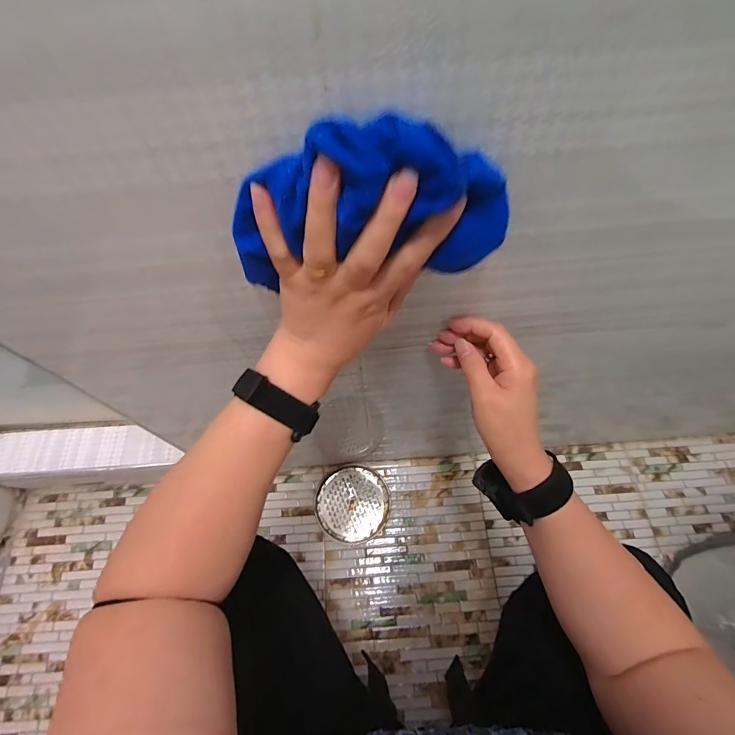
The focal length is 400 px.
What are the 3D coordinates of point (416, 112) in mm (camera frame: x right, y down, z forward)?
(23, -123, 192)

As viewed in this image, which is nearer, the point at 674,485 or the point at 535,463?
the point at 535,463

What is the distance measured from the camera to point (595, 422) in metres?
0.80

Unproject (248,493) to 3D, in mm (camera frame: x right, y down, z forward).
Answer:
(-84, 88, 278)

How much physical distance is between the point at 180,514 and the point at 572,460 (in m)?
0.75

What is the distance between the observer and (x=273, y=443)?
0.941ft

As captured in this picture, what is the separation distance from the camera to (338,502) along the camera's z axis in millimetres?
762

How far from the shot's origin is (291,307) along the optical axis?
27.6 cm

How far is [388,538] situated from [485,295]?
0.56m

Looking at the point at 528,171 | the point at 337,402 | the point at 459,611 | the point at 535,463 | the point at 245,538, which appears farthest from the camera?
the point at 337,402

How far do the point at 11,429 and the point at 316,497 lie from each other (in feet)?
2.08

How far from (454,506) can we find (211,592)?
1.848ft

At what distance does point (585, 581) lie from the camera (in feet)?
1.03

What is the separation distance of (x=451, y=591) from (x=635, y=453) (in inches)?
17.65

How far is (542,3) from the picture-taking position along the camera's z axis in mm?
157

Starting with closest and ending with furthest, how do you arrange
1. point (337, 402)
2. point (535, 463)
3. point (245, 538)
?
point (245, 538), point (535, 463), point (337, 402)

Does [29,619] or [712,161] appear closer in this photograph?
[712,161]

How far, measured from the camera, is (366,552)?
72.8cm

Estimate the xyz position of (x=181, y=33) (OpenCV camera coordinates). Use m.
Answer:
(-0.074, -0.132, 0.157)

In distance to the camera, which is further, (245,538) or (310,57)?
(245,538)

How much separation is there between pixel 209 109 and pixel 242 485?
8.63 inches

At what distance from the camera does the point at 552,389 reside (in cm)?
79.6

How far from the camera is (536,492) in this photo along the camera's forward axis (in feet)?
1.08
